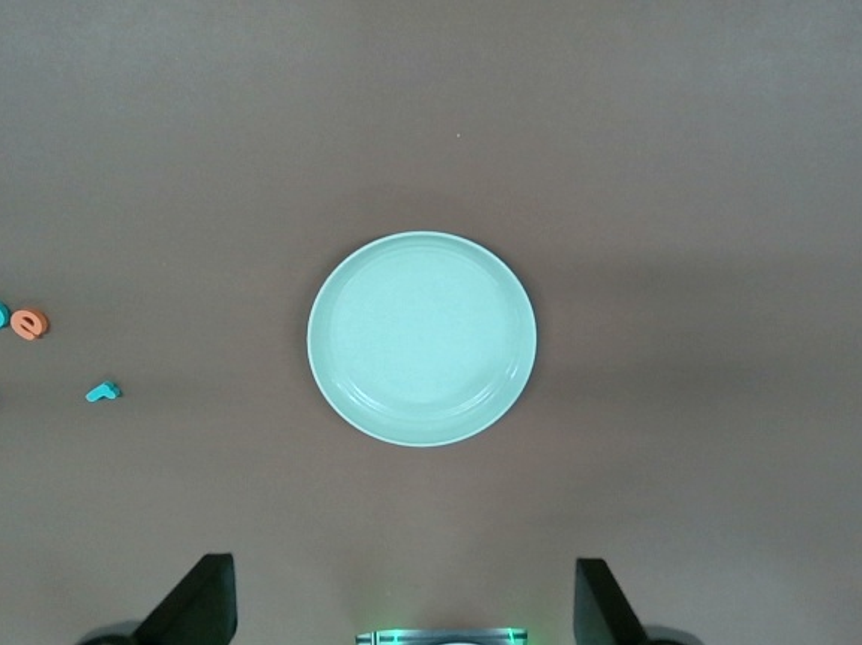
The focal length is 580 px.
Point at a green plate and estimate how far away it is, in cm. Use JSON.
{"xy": [423, 338], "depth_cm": 52.1}
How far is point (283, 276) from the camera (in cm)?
49.9
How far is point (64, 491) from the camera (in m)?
0.57
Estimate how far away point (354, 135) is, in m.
0.46
